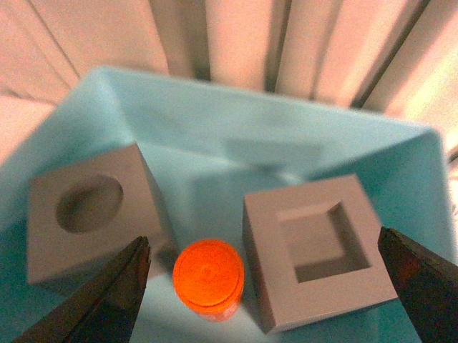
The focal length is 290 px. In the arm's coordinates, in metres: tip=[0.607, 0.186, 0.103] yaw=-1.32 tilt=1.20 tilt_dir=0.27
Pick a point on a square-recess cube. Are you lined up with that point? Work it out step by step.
Square-recess cube: at (316, 246)
Where the gripper would land, going straight down: (244, 331)
Gap right in the picture ~ 0.049 m
Gap up in the picture ~ 0.040 m
Picture right, in the arm's axes = (cos(yaw), sin(yaw)) = (cos(-1.32), sin(-1.32)) = (0.248, -0.969)
Picture up, in the arm's axes = (-sin(yaw), cos(yaw)) = (0.969, 0.248)
Move = gap right * picture right + gap up * picture up = 0.049 * (0.248, -0.969) + 0.040 * (0.969, 0.248) = (0.051, -0.038) m
New position = tip + move = (0.607, 0.186) + (0.051, -0.038) = (0.658, 0.148) m
Length of the move = sqrt(0.051**2 + (-0.038)**2) = 0.064 m
Lined up (within 0.02 m)? 0.064 >= 0.02, so no
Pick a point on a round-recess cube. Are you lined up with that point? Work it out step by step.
Round-recess cube: at (89, 211)
Where the gripper would land, going straight down: (244, 331)
Gap right in the picture ~ -0.119 m
Gap up in the picture ~ 0.070 m
Picture right, in the arm's axes = (cos(yaw), sin(yaw)) = (cos(-1.32), sin(-1.32)) = (0.248, -0.969)
Picture up, in the arm's axes = (-sin(yaw), cos(yaw)) = (0.969, 0.248)
Move = gap right * picture right + gap up * picture up = -0.119 * (0.248, -0.969) + 0.070 * (0.969, 0.248) = (0.038, 0.133) m
New position = tip + move = (0.607, 0.186) + (0.038, 0.133) = (0.645, 0.319) m
Length of the move = sqrt(0.038**2 + 0.133**2) = 0.138 m
Lined up (within 0.02 m)? 0.138 >= 0.02, so no
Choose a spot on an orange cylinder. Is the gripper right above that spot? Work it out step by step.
Orange cylinder: at (208, 278)
Where the gripper would land, going straight down: (244, 331)
Gap right in the picture ~ -0.023 m
Gap up in the picture ~ 0.016 m
Picture right, in the arm's axes = (cos(yaw), sin(yaw)) = (cos(-1.32), sin(-1.32)) = (0.248, -0.969)
Picture up, in the arm's axes = (-sin(yaw), cos(yaw)) = (0.969, 0.248)
Move = gap right * picture right + gap up * picture up = -0.023 * (0.248, -0.969) + 0.016 * (0.969, 0.248) = (0.010, 0.026) m
New position = tip + move = (0.607, 0.186) + (0.010, 0.026) = (0.617, 0.212) m
Length of the move = sqrt(0.010**2 + 0.026**2) = 0.028 m
Lined up (within 0.02 m)? 0.028 >= 0.02, so no
